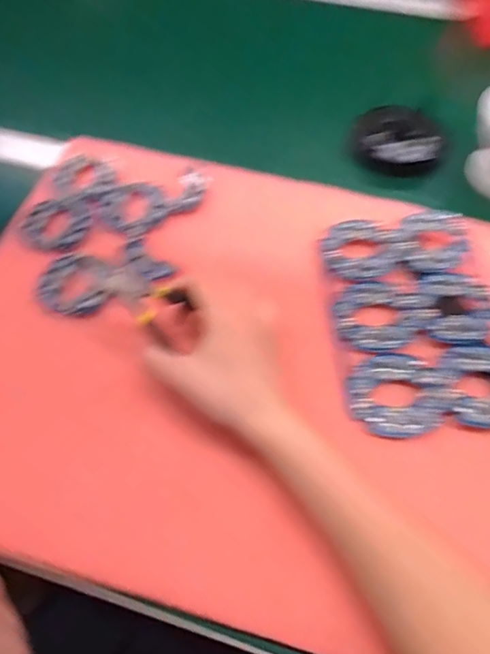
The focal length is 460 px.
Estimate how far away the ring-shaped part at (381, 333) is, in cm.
39.1
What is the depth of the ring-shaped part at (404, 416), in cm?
35.4
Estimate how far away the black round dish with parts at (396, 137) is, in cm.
51.7
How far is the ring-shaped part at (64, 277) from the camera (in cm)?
41.4
